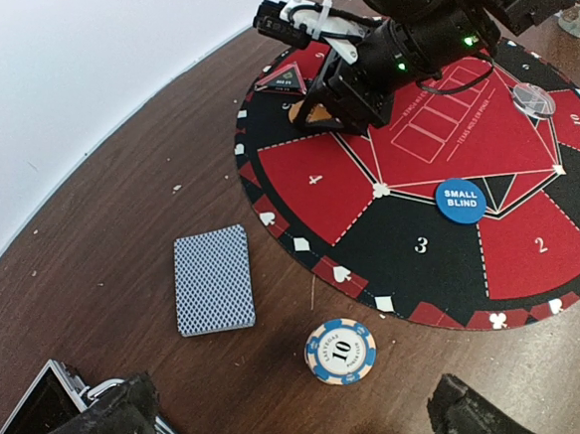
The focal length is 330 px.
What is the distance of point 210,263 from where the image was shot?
268mm

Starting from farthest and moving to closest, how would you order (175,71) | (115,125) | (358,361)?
(175,71)
(115,125)
(358,361)

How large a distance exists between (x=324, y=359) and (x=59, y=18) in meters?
0.47

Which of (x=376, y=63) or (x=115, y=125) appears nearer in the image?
(x=376, y=63)

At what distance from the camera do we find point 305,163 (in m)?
0.33

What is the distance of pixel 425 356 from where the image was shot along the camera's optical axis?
0.22 m

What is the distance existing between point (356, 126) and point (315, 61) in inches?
7.04

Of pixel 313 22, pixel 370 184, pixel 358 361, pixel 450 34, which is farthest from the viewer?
pixel 370 184

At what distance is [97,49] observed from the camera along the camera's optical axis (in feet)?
1.19

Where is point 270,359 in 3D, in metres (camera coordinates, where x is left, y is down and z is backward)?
(0.015, 0.106, -0.234)

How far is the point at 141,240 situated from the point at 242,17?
0.44m

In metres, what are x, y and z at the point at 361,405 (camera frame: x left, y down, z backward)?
(-0.051, 0.133, -0.206)

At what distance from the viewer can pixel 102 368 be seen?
0.24 metres

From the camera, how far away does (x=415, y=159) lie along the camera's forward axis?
308 millimetres

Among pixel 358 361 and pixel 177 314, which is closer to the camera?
pixel 358 361

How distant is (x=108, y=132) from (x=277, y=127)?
262 millimetres

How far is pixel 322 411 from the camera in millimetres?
208

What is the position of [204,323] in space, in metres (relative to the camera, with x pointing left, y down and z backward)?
(0.065, 0.081, -0.241)

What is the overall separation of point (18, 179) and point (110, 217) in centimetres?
18.2

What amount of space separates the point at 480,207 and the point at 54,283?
437mm

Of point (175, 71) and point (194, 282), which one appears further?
point (175, 71)

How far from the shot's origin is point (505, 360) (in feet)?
0.66

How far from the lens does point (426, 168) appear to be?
0.983ft
